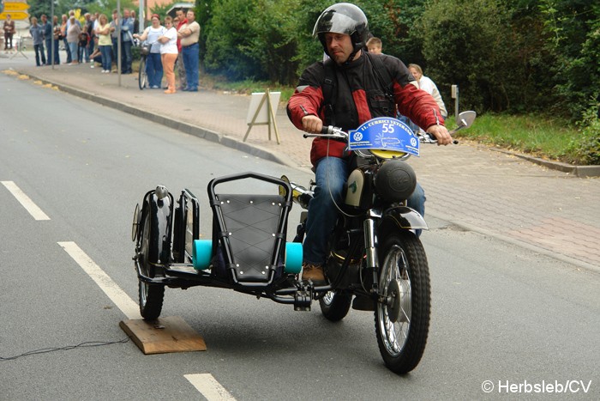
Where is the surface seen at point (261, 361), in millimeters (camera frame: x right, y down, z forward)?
(-215, 886, 5363)

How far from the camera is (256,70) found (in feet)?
87.5

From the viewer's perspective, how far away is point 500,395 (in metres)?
4.93

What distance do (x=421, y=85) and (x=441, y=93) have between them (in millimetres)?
4948

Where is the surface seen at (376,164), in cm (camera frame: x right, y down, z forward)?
(41, -19, 524)

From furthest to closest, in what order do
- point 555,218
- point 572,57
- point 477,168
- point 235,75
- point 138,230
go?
point 235,75 > point 572,57 > point 477,168 > point 555,218 > point 138,230

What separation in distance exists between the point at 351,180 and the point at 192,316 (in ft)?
5.17

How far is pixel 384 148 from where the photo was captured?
5.10m

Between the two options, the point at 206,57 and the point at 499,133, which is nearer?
the point at 499,133

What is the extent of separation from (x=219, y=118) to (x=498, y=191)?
8.88 m

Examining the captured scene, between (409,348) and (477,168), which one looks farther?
(477,168)

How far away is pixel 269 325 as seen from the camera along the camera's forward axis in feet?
20.0

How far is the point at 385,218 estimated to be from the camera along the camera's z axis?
521 centimetres

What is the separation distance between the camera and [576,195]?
11.9 meters

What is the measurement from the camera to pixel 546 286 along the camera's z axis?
7.59m

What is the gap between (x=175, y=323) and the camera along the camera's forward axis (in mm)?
5941

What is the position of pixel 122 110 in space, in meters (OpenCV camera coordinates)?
(-3.96, -2.00, 21.59)

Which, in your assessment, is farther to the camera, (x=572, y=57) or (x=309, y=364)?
(x=572, y=57)

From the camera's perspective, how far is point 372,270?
207 inches

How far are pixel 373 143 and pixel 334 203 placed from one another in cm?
49

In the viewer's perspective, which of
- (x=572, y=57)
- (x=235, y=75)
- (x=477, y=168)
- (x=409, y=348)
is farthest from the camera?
(x=235, y=75)

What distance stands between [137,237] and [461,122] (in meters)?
2.16

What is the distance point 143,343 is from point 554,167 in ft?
31.5
